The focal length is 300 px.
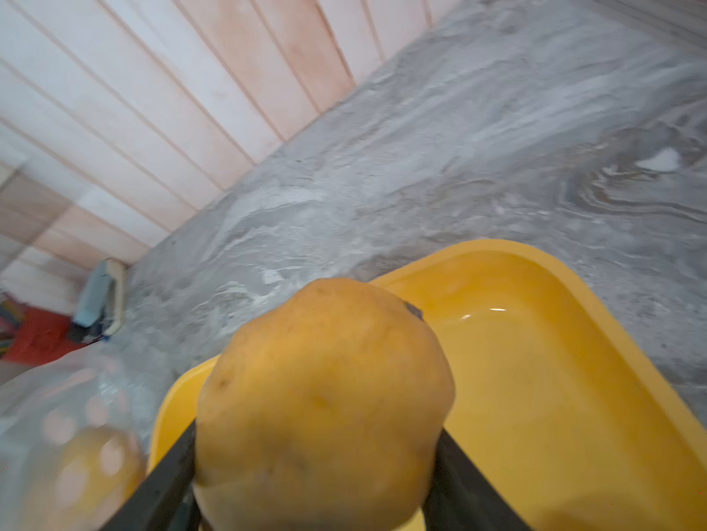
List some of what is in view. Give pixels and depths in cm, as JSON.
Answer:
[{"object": "tray", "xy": [550, 368], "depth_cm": 21.4}, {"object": "potato", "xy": [320, 399], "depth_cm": 6.7}]

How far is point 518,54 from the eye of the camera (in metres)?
0.34

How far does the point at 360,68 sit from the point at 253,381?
18.26 inches

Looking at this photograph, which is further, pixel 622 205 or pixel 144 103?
pixel 144 103

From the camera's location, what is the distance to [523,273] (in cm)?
21.0

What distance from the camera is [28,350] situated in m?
0.42

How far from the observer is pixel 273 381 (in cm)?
6.8

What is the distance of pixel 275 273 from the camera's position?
367 mm

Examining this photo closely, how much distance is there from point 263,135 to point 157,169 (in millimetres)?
183

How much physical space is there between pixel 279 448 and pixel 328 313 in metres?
0.03

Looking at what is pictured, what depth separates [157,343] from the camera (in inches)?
16.62

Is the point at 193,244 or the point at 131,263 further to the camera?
the point at 131,263

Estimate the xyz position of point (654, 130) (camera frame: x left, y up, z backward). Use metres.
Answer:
(-0.223, 0.095, -0.255)

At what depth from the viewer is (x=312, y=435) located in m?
0.07

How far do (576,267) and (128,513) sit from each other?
0.28 metres

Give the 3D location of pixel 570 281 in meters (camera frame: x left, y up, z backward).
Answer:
(-0.115, -0.008, -0.178)

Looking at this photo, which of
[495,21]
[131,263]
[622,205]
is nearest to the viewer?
[622,205]

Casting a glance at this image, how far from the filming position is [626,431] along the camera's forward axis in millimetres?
183
